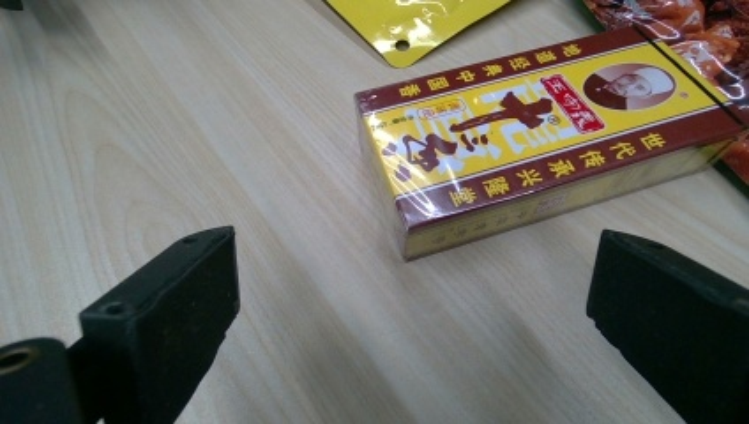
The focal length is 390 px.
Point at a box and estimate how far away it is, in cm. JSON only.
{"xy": [537, 133], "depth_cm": 12.4}
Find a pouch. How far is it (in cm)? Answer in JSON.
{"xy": [416, 23], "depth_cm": 18.4}
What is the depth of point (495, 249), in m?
0.130
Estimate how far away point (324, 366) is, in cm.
11.4
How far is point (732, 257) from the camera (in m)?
0.125
